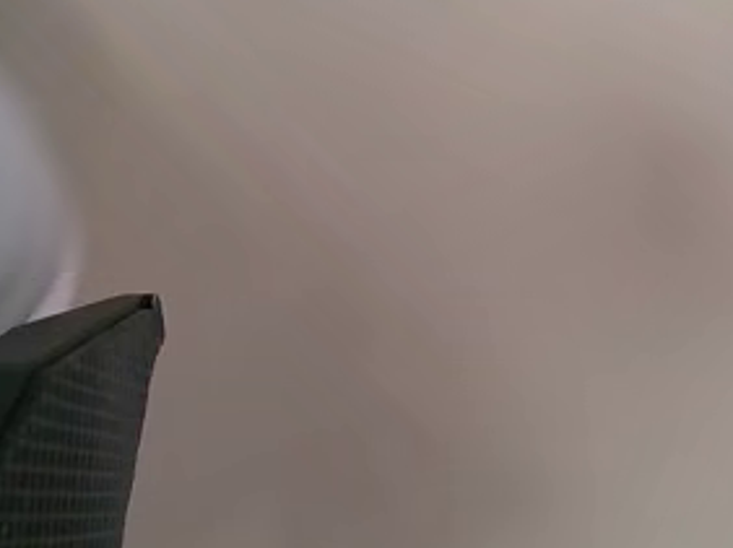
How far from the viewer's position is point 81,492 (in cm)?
8.1

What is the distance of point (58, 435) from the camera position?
0.252 ft

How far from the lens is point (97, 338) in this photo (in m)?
0.087

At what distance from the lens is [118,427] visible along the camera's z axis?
0.300 feet

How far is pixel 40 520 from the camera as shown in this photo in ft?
0.238

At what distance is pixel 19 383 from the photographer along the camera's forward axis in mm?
74

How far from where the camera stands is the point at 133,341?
0.096m
